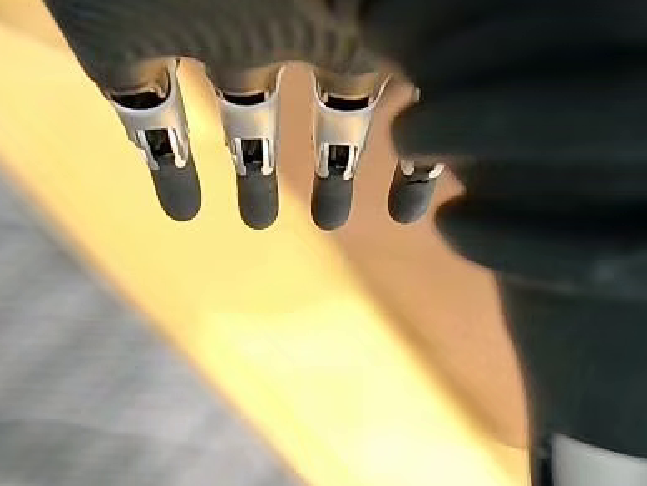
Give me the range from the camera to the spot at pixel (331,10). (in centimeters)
about 7.4 centimeters
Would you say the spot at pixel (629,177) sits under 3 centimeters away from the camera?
no
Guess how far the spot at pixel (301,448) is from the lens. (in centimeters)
about 39.7 centimeters
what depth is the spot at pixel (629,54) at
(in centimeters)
about 4.6 centimeters
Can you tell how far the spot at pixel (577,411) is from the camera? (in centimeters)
about 5.8 centimeters
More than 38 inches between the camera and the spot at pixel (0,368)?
no
